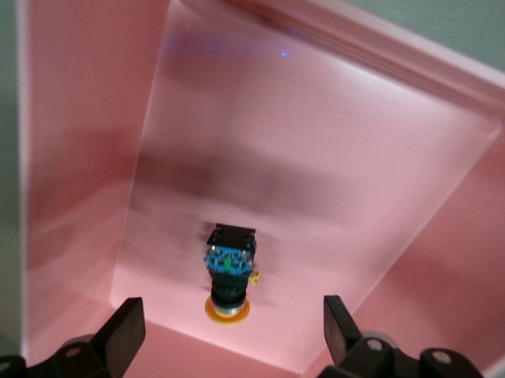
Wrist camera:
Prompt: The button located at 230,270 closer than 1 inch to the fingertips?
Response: No.

